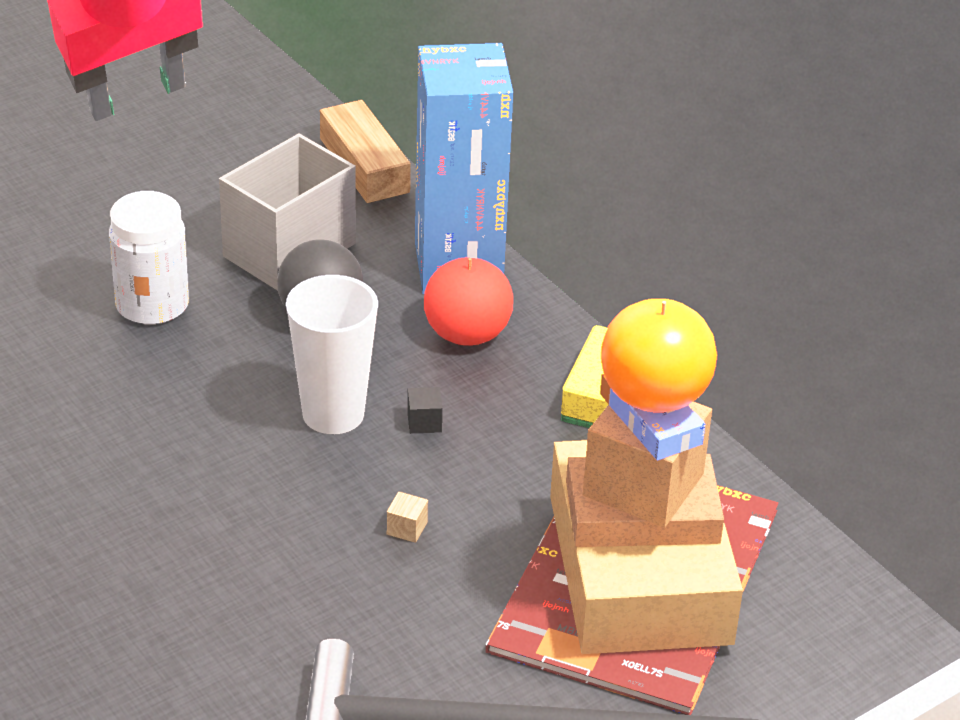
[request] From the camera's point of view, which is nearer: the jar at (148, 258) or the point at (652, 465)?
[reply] the point at (652, 465)
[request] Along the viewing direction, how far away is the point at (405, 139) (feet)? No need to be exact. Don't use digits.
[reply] twelve feet
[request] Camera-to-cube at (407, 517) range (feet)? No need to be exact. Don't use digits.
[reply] six feet
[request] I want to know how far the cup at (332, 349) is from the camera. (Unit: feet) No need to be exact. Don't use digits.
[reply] six feet
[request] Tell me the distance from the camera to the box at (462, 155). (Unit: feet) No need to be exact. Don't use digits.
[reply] six feet
